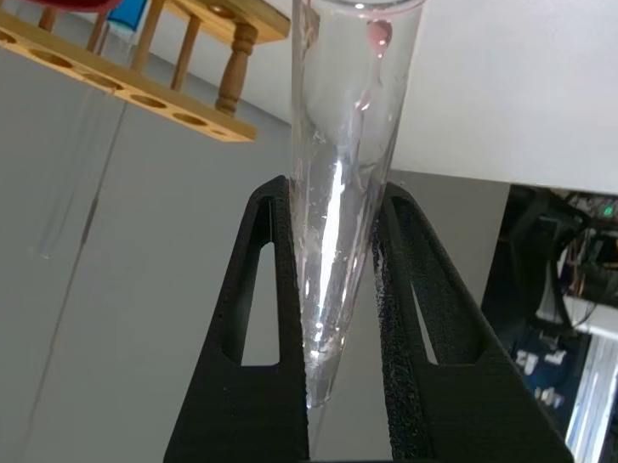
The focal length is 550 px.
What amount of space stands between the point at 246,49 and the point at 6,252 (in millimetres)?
298

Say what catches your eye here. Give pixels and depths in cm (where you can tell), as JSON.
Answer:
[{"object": "rack", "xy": [88, 66], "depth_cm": 27.5}, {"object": "red tube", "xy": [355, 126]}]

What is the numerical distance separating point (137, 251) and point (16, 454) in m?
0.225

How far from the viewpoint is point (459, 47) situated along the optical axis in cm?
33.7

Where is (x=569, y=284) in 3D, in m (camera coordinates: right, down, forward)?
(1.257, 0.253, 2.711)

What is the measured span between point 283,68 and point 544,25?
9.24 inches

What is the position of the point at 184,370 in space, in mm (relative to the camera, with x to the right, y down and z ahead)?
(-144, 160, 631)

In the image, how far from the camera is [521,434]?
0.072 meters

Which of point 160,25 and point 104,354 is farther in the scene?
point 104,354

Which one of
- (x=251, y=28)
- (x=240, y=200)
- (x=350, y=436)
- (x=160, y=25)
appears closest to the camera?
(x=251, y=28)

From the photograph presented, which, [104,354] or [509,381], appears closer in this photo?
[509,381]

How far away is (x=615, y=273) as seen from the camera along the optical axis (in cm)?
259.6

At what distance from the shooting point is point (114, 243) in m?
0.553

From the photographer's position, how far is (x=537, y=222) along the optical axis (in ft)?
7.902

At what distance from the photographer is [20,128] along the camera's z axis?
18.59 inches

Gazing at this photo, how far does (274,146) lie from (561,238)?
7.414 feet

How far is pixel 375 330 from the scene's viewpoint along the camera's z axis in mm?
849

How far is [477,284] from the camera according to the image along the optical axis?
1.057 m
